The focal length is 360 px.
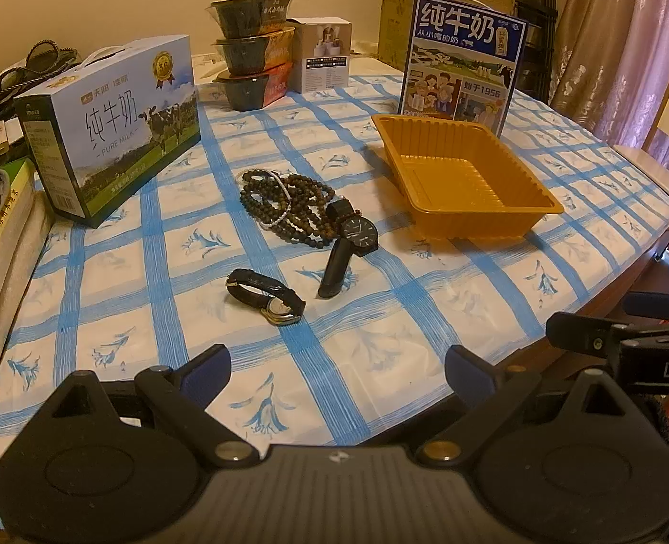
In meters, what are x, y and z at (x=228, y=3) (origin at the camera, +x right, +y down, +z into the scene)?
(-0.209, -0.517, 0.521)

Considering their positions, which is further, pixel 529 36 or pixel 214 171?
pixel 529 36

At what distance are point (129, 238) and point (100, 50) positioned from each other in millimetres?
288

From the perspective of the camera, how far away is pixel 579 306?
1.222 feet

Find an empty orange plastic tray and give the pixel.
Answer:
(519, 208)

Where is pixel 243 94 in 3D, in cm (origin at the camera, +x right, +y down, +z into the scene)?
(-19.4, -37.5, 67.1)

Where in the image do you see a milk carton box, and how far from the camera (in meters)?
(114, 127), 0.386 meters

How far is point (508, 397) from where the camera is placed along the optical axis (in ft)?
0.249

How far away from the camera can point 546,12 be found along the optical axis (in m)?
1.319

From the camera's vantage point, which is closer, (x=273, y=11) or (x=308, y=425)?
(x=308, y=425)

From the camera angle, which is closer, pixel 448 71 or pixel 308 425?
pixel 308 425

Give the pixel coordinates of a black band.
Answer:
(267,296)

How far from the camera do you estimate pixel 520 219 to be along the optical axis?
0.408m

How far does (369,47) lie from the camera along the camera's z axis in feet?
4.113

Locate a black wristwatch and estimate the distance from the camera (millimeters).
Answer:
(355, 234), 406 millimeters

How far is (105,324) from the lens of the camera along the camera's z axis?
1.006ft

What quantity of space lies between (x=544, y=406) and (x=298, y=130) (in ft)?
2.096

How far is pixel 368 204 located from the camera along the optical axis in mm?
470

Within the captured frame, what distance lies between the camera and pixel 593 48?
4.052 ft

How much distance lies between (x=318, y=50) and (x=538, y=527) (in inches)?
35.21

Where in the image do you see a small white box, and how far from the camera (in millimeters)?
(324, 55), 743 millimeters

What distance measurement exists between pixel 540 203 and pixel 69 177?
0.624m

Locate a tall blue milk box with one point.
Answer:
(462, 60)
